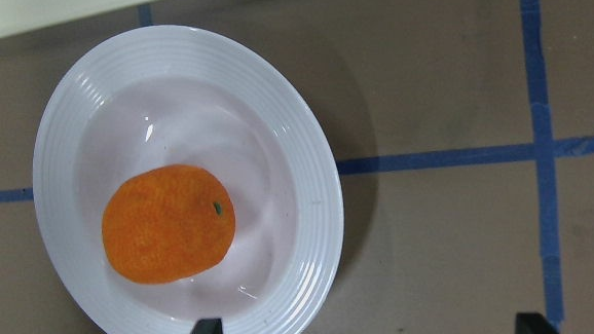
Q: If the gripper visits the orange at 170,217 and then comes home, is the outward part of the trip rightward as seen from the wrist camera?
A: No.
Q: If the left half of the photo were blacked out, could you still see the orange at 170,217?
A: No.
